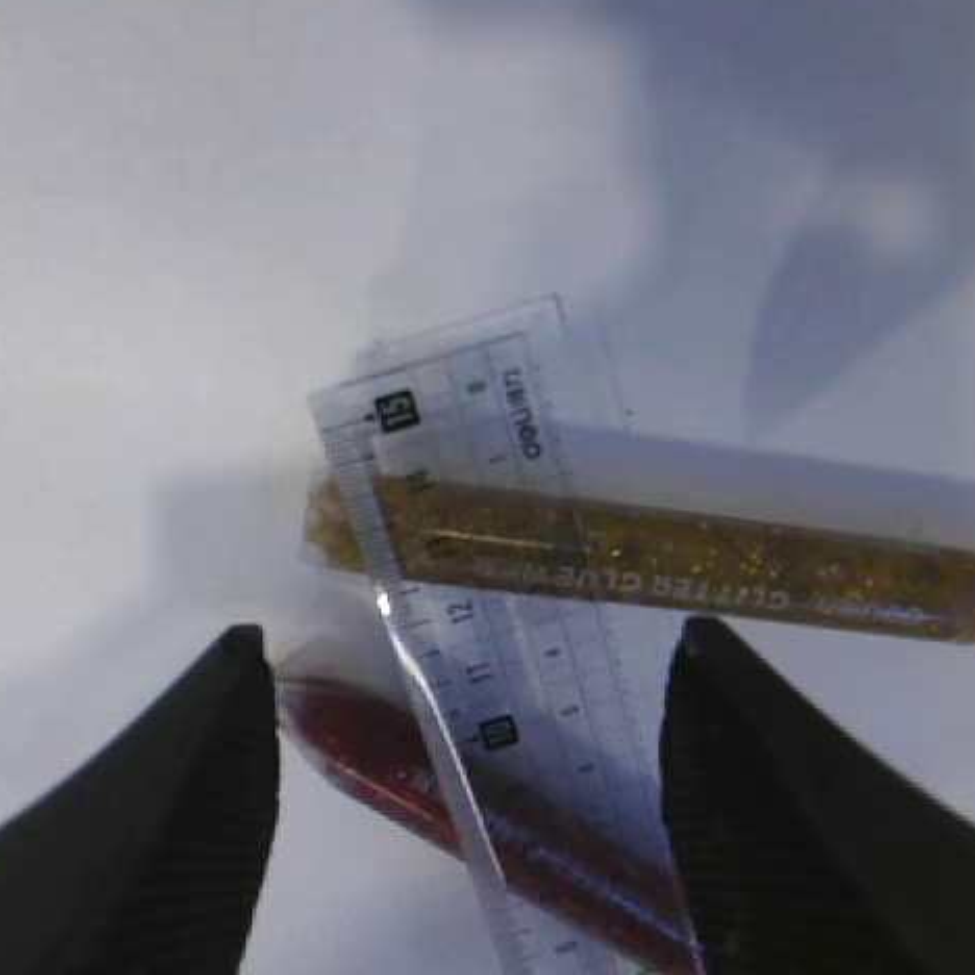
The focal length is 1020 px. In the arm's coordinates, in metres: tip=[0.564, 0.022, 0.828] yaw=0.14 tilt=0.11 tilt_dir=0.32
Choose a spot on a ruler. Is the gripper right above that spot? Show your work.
Ruler: pixel (521, 682)
Where the gripper would land: (445, 545)
Gap right in the picture ≈ 0.012 m
Gap up in the picture ≈ -0.027 m
Picture right, in the arm's axes = (cos(yaw), sin(yaw)) = (cos(0.14), sin(0.14)) = (0.990, 0.140)
Picture up, in the arm's axes = (-sin(yaw), cos(yaw)) = (-0.140, 0.990)
Move = gap right × picture right + gap up × picture up = 0.012 × (0.990, 0.140) + (-0.027) × (-0.140, 0.990) = (0.016, -0.025) m
Target = tip + move = (0.564, 0.022) + (0.016, -0.025) = (0.580, -0.003) m
Length of the move = √(0.016² + (-0.025)²) = 0.030 m
Lined up (within 0.02 m)? 0.030 ≥ 0.02, so no
